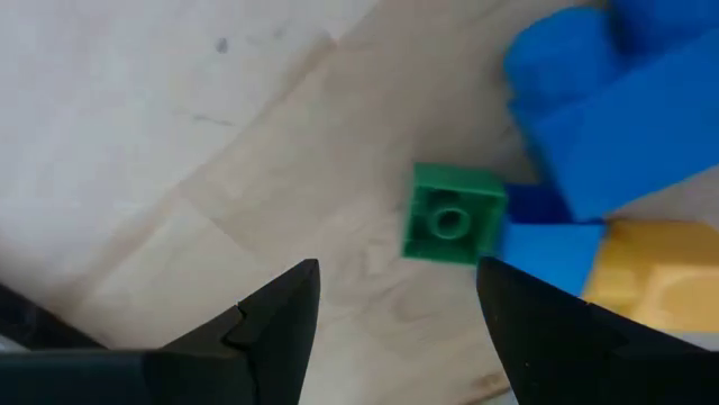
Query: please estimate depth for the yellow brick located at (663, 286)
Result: 12.1 centimetres.
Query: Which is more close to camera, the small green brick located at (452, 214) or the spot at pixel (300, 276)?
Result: The spot at pixel (300, 276).
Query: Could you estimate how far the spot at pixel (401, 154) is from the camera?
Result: 13.7 centimetres.
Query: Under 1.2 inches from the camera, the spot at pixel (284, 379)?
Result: No.
